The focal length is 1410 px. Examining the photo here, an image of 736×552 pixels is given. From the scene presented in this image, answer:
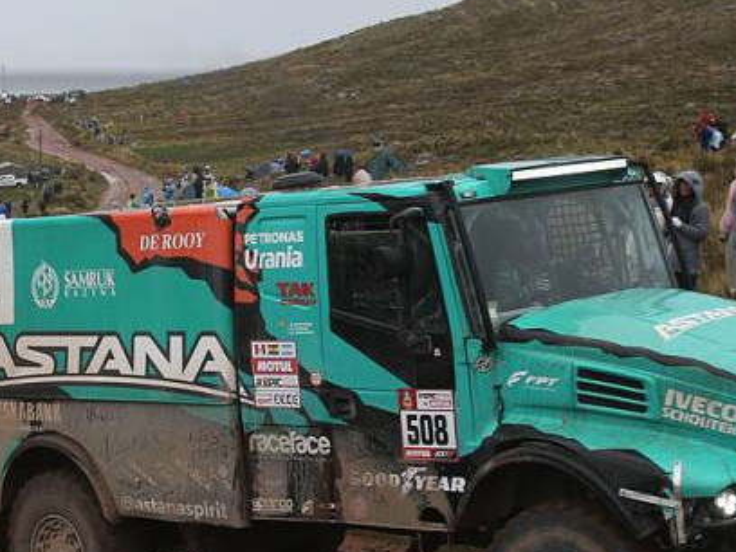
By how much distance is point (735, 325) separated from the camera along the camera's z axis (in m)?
7.86

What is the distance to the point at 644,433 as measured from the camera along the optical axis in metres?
7.34

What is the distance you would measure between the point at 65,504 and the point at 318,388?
2.39 meters

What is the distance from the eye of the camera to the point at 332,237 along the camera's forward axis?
8.33 m

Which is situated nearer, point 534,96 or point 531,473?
point 531,473

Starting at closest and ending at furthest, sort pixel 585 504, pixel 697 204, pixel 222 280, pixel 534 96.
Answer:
1. pixel 585 504
2. pixel 222 280
3. pixel 697 204
4. pixel 534 96

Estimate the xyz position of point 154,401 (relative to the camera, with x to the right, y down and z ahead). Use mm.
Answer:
(-1399, 816, 9249)

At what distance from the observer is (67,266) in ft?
31.7

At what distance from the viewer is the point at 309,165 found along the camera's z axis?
10630 millimetres

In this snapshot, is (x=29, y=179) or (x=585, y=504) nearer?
(x=585, y=504)

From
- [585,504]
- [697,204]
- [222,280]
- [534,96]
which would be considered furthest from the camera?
[534,96]

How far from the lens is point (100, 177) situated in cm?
7419

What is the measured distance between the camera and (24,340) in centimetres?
995

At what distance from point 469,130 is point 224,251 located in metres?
48.8

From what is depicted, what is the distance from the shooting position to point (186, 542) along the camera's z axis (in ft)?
31.3

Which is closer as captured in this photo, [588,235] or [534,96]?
[588,235]

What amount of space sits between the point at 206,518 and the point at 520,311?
2.58 metres

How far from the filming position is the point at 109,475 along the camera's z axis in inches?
375

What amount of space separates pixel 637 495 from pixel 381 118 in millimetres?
63047

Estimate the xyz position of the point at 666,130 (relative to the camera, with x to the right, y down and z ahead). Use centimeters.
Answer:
(989, -483, 4673)

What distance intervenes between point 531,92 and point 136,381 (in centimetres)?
6143

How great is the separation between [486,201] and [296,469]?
206cm

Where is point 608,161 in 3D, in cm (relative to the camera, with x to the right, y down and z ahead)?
(147, -70, 861)
